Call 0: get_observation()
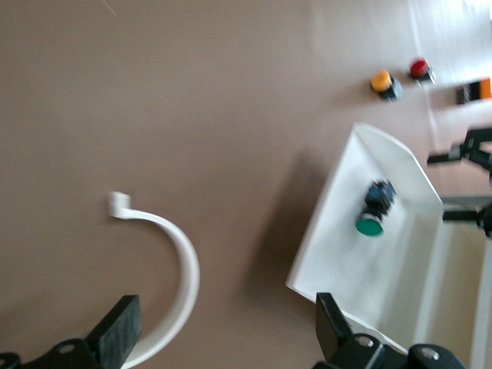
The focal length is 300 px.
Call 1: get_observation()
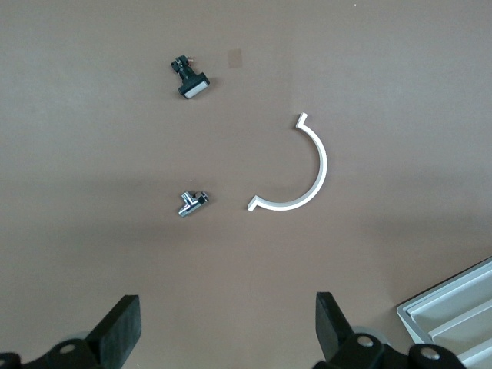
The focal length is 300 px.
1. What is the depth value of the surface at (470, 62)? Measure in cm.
Roughly 50.4 cm.
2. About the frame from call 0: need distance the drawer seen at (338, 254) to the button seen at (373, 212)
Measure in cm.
Roughly 8.3 cm.
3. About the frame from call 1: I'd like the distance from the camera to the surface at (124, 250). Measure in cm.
Roughly 56.7 cm.
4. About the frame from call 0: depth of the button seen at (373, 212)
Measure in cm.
Roughly 43.1 cm.
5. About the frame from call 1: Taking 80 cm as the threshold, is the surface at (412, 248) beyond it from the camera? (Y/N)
N.
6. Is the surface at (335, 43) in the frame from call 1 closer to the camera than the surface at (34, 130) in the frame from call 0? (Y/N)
N.
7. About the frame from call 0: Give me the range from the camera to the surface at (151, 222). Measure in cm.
Roughly 33.9 cm.
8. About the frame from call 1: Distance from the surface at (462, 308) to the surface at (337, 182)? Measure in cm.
Roughly 34.3 cm.
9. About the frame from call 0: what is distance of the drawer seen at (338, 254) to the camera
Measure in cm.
Roughly 41.1 cm.
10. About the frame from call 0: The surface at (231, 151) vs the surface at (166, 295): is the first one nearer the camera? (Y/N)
N.
